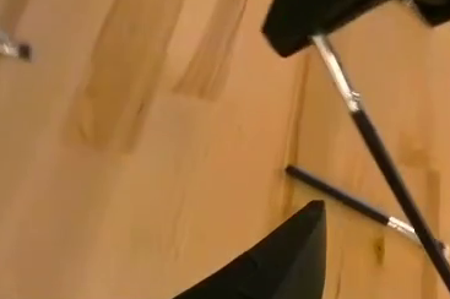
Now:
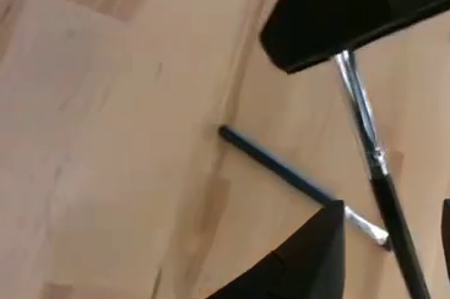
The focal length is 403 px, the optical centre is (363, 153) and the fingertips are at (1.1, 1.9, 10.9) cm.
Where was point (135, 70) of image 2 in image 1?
[223, 134]
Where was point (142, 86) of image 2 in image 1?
[229, 145]
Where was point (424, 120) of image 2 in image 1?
out of view
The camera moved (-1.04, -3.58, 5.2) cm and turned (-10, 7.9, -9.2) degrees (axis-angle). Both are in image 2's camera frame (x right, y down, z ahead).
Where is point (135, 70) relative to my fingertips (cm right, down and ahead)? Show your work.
Match in image 1: (223, 134)
Lens distortion: small
Without the rotation = (223, 134) rotated by (10, -7.9, 9.2) degrees = (163, 30)
Disparity in y = 30 − 70 = -40 px
Pixels from centre = 30 − 153 = -123 px
Depth = (focal length × move down − pixels from centre × move ahead) / disparity = (403 × (-3.58) − (-123) × 5.2) / (-40) = (-1442.74 − (-639.6)) / (-40) = -803.14 / (-40) = 20.1 cm
Right of the camera = (x − centre x) × depth / focal length = (135 − 363) × 20.1 / 403 = -11.4 cm
Down from the camera = (y − centre y) × depth / focal length = (70 − 153) × 20.1 / 403 = -4.1 cm
Offset = (right, down, depth) − fingertips = (-11.4, -4.1, 20.1) − (1.1, 1.9, 10.9) = (-12.5, -6.0, 9.2) cm
Between the fingers? no
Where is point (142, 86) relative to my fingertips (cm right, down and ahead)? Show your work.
Match in image 1: (229, 145)
Lens distortion: small
Without the rotation = (229, 145) rotated by (10, -7.9, 9.2) degrees = (169, 43)
Disparity in y = 43 − 86 = -43 px
Pixels from centre = 43 − 153 = -110 px
Depth = (focal length × move down − pixels from centre × move ahead) / disparity = (403 × (-3.58) − (-110) × 5.2) / (-43) = (-1442.74 − (-572)) / (-43) = -870.74 / (-43) = 20.2 cm
Right of the camera = (x − centre x) × depth / focal length = (142 − 363) × 20.2 / 403 = -11.1 cm
Down from the camera = (y − centre y) × depth / focal length = (86 − 153) × 20.2 / 403 = -3.4 cm
Offset = (right, down, depth) − fingertips = (-11.1, -3.4, 20.2) − (1.1, 1.9, 10.9) = (-12.2, -5.3, 9.3) cm
Between the fingers? no
